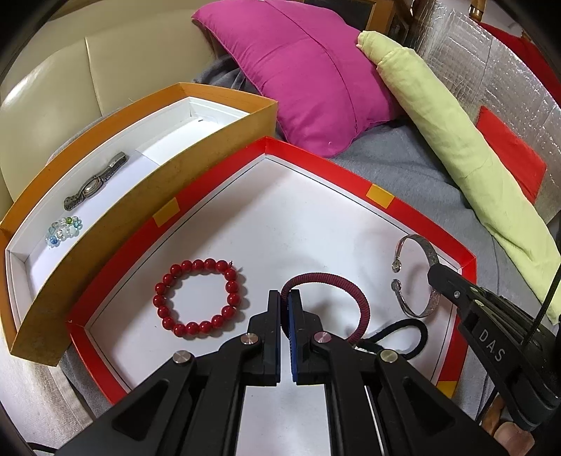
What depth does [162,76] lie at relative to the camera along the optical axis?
0.803ft

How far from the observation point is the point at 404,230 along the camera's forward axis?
0.194 meters

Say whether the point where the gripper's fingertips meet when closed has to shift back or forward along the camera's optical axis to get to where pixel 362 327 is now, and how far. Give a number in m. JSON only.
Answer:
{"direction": "back", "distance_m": 0.028}

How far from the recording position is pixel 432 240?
0.588ft

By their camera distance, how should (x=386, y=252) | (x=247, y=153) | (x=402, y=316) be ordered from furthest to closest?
(x=247, y=153)
(x=386, y=252)
(x=402, y=316)

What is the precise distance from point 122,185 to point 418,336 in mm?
330

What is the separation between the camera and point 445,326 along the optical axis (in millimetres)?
144

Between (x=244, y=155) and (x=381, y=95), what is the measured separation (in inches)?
10.56

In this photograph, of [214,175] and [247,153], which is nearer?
[214,175]

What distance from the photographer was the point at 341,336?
13.7 cm

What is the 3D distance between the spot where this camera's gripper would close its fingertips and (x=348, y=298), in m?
0.057

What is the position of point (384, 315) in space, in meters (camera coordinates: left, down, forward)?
(-0.082, 0.058, 0.147)

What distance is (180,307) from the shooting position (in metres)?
0.137

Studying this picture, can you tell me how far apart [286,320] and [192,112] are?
1.018 feet

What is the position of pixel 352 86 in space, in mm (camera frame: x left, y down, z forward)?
(-108, -230, 248)

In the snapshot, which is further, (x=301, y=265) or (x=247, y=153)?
(x=247, y=153)

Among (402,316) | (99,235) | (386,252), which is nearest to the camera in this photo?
(99,235)

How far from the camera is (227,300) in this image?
138 millimetres

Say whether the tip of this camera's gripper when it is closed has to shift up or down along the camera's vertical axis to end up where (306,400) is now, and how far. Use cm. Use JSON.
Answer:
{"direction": "down", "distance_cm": 6.9}

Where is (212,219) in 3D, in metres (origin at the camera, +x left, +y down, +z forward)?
(0.059, -0.019, 0.182)

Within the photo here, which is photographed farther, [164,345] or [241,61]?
[241,61]

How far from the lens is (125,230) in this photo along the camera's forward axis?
13.0cm

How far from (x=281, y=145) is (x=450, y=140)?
0.916 feet

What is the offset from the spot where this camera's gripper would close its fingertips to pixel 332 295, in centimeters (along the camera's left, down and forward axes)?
(-3.9, 0.6, 2.3)

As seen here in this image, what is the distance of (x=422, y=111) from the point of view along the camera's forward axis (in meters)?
0.238

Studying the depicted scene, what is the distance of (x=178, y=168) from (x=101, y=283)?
0.109 m

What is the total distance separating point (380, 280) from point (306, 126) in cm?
19.8
